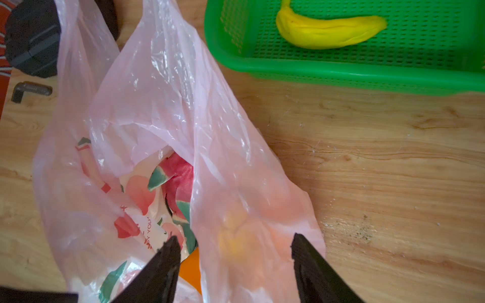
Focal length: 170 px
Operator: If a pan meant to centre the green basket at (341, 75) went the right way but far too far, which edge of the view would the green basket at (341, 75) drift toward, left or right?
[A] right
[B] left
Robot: [B]
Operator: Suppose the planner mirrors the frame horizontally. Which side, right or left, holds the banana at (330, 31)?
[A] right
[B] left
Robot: [B]
